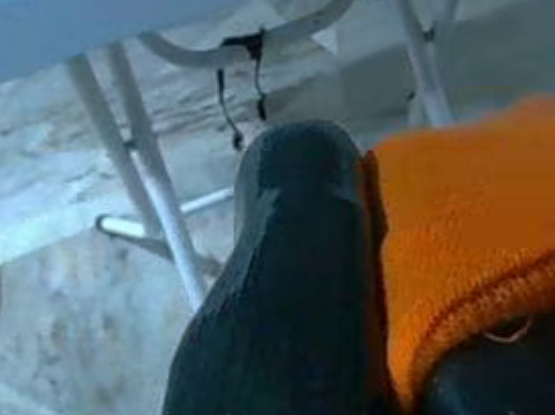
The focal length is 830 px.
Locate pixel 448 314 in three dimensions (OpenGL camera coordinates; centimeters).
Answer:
(1.2, -0.8, -6.0)

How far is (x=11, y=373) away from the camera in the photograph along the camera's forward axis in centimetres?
113.7

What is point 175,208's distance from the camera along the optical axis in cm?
88.2

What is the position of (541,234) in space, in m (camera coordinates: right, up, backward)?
(0.021, -0.002, -0.064)

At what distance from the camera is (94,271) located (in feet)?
4.068

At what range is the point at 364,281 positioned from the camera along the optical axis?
0.214 ft

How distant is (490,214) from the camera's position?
6.9 centimetres

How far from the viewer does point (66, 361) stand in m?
1.132

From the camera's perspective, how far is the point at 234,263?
0.070 metres

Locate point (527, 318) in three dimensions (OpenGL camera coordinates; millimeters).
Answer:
(18, -8, -61)

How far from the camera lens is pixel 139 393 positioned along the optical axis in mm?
1073

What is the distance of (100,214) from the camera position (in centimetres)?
131.9

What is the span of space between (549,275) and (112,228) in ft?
4.073
